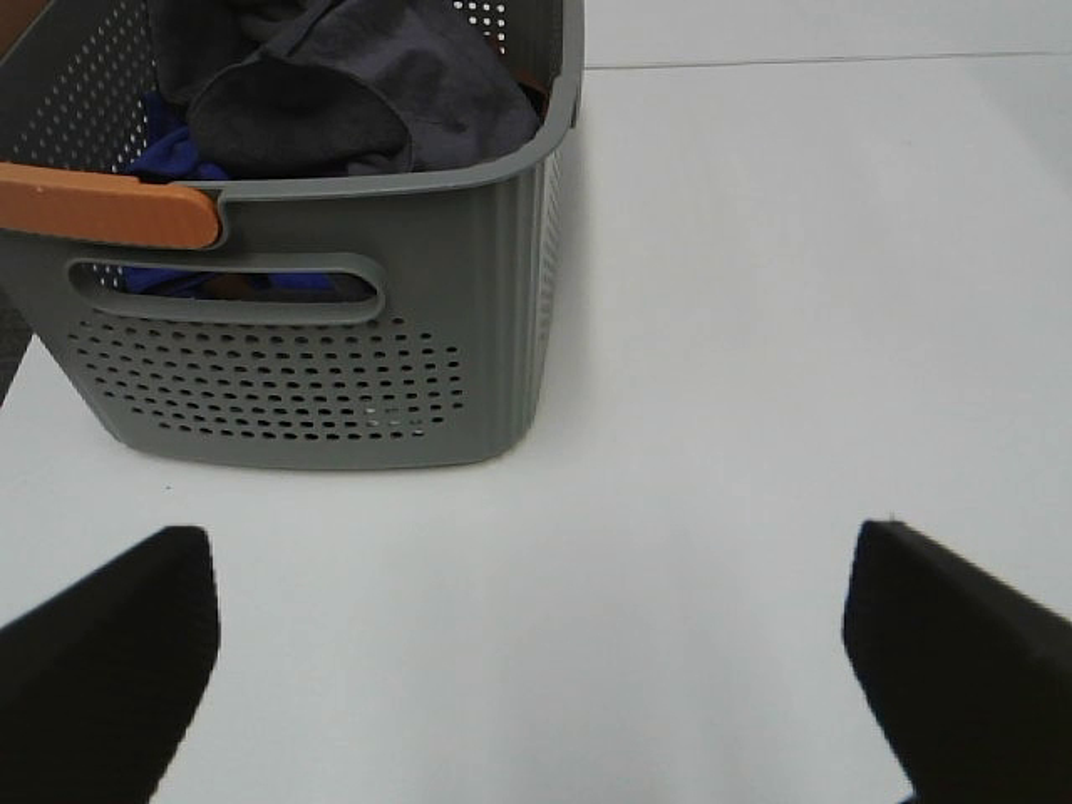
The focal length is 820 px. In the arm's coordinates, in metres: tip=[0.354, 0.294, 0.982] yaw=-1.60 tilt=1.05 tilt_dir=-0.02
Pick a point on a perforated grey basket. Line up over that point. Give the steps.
Perforated grey basket: at (334, 371)
Going straight down, the gripper lands: below the picture
Gap right in the picture ≈ -0.084 m
Gap up in the picture ≈ 0.177 m
Picture right, in the arm's axes = (cos(yaw), sin(yaw)) = (cos(-1.60), sin(-1.60)) = (-0.029, -1.000)
Picture up, in the arm's axes = (-sin(yaw), cos(yaw)) = (1.000, -0.029)
Move = gap right * picture right + gap up * picture up = -0.084 * (-0.029, -1.000) + 0.177 * (1.000, -0.029) = (0.179, 0.079) m
Target = tip + move = (0.354, 0.294) + (0.179, 0.079) = (0.533, 0.373) m
Distance to move = sqrt(0.179^2 + 0.079^2) = 0.196 m
Lined up before moving (within 0.02 m)? 0.196 >= 0.02, so no
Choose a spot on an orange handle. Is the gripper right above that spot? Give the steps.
Orange handle: at (101, 208)
Going straight down, the gripper lands: below the picture
Gap right in the picture ≈ -0.144 m
Gap up in the picture ≈ 0.169 m
Picture right, in the arm's axes = (cos(yaw), sin(yaw)) = (cos(-1.60), sin(-1.60)) = (-0.029, -1.000)
Picture up, in the arm's axes = (-sin(yaw), cos(yaw)) = (1.000, -0.029)
Move = gap right * picture right + gap up * picture up = -0.144 * (-0.029, -1.000) + 0.169 * (1.000, -0.029) = (0.173, 0.139) m
Target = tip + move = (0.354, 0.294) + (0.173, 0.139) = (0.527, 0.433) m
Distance to move = sqrt(0.173^2 + 0.139^2) = 0.222 m
Lined up (within 0.02 m)? 0.222 >= 0.02, so no
